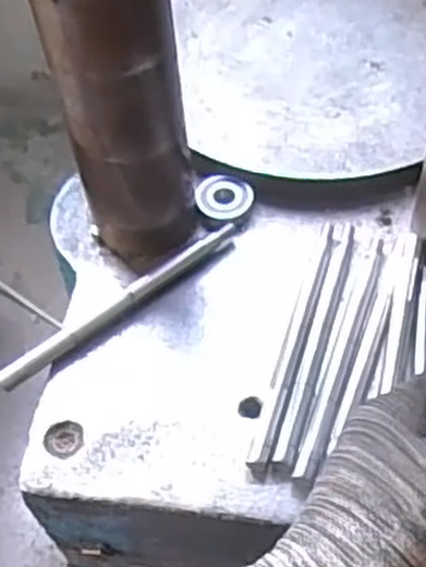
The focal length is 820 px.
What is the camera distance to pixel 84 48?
39.8 cm

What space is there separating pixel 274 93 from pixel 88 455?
0.271 meters

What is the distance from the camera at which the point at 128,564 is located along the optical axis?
48.4 cm

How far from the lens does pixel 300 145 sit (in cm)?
53.0

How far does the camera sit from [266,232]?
0.516 metres

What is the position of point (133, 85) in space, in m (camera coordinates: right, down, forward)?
(-0.037, -0.094, 0.418)

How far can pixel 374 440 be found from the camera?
30.0 cm

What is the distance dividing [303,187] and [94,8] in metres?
0.192

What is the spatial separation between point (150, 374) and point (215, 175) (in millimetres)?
140

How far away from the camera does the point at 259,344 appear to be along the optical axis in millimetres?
462

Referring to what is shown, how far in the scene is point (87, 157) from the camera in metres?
0.455

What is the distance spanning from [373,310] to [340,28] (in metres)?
0.228

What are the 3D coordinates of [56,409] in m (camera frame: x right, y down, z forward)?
(-0.086, 0.070, 0.451)

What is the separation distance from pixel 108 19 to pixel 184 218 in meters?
0.148

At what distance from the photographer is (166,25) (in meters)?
0.418

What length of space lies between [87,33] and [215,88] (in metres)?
0.181

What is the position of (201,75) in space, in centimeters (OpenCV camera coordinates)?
(-0.7, -13.5, 57.1)

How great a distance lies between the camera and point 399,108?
0.541 m
